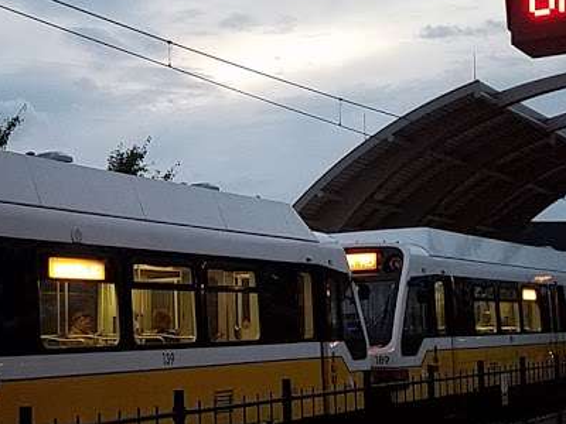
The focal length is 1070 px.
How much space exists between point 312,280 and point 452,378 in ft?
7.91

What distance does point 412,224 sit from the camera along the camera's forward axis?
45.6m

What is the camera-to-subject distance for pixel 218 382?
13273mm

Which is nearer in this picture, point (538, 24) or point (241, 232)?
point (538, 24)

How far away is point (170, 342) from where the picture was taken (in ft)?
40.9

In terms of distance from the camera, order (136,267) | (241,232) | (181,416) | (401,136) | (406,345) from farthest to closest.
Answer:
(401,136) > (406,345) > (241,232) > (136,267) > (181,416)

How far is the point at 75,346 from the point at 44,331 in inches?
20.6

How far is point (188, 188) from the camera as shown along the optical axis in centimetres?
1371

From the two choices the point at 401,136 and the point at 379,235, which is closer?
the point at 379,235

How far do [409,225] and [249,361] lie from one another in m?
31.6

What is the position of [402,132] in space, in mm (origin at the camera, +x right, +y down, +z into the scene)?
(3866, -2599, 35641)

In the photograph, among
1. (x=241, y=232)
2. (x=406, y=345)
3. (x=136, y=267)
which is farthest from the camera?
(x=406, y=345)

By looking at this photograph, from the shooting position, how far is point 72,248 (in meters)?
11.2

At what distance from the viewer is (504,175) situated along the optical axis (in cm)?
4568

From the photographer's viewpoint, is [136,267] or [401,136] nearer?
[136,267]

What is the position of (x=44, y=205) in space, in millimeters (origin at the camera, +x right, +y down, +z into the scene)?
(-2528, -69, 11143)

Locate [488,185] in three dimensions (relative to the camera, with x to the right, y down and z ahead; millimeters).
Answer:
(8755, -1092, 47006)

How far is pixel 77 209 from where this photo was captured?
1157 cm

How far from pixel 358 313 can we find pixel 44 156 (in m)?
6.64

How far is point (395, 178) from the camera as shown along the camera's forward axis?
40.0 meters

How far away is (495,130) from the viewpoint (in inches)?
1528

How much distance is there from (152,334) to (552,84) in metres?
24.1

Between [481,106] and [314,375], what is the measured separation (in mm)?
21162
